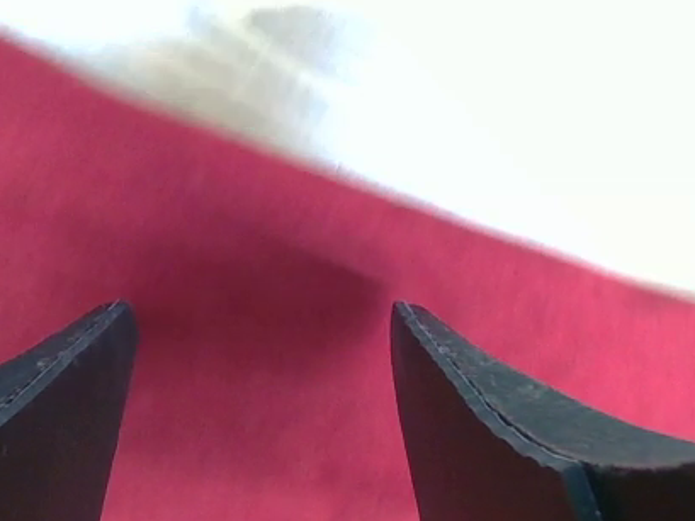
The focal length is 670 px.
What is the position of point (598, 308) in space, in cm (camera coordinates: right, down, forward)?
(6.6, 1.2, 18.2)

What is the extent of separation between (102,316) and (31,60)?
0.057m

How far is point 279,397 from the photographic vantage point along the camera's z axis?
0.167 metres

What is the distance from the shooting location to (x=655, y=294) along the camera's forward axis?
0.187 m

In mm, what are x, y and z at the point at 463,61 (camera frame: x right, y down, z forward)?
(27, -47, 158)

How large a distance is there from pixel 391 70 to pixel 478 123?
0.083 ft

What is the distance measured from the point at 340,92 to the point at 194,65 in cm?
3.4

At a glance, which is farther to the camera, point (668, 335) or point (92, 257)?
point (668, 335)

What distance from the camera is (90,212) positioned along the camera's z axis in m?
0.145

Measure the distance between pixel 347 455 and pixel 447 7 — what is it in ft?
0.373

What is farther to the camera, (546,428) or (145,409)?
(145,409)

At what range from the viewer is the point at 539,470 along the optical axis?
0.221 ft

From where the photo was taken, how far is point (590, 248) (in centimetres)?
18.1

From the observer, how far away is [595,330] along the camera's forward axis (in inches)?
7.19

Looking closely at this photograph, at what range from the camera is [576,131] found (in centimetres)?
17.0

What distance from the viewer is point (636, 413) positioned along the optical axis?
0.630 ft

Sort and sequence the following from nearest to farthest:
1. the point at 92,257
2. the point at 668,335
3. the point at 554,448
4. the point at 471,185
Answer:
the point at 554,448
the point at 92,257
the point at 471,185
the point at 668,335

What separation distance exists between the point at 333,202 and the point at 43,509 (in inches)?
3.57

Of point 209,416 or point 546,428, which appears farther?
point 209,416

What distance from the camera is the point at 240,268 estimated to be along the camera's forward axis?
15.6 cm

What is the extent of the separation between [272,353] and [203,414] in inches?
0.92

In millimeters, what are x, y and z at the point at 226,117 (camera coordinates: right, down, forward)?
(-28, -33, 149)

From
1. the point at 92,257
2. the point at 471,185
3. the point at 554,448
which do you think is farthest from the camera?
the point at 471,185
